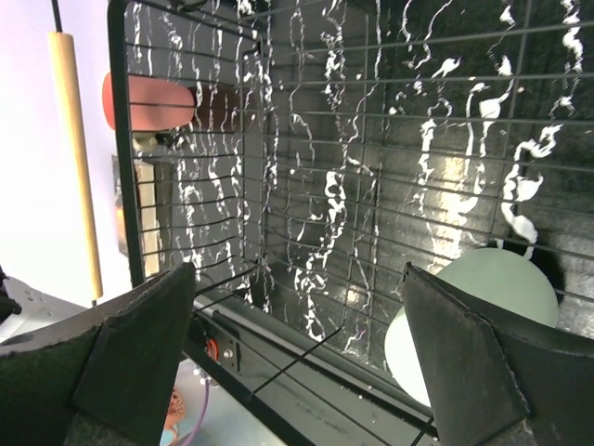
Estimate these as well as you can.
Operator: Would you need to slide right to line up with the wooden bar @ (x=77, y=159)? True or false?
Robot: False.
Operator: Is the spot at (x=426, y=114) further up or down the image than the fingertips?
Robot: Up.
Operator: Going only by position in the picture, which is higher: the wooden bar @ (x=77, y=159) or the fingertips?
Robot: The wooden bar @ (x=77, y=159).
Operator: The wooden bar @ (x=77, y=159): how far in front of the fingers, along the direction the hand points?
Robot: Approx. 17.9 cm.
